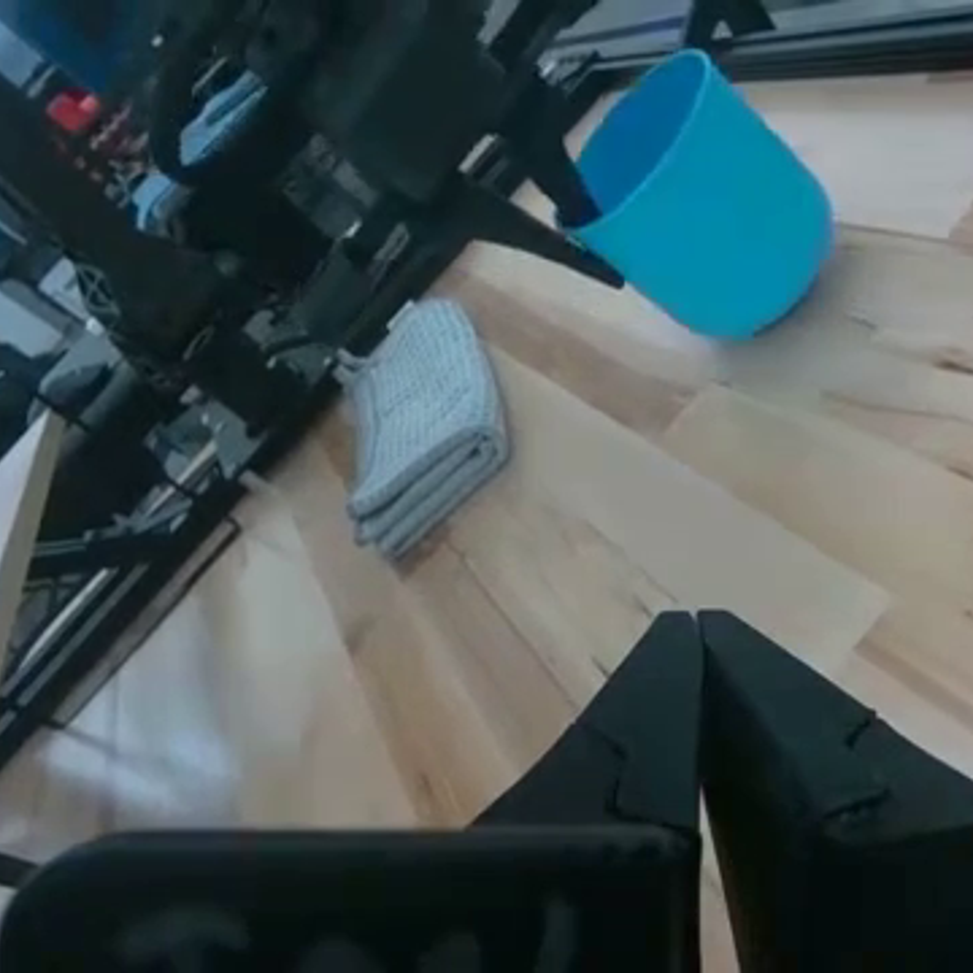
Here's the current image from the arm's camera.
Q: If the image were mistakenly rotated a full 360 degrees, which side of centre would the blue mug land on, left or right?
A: right
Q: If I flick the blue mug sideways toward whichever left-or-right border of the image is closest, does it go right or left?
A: right
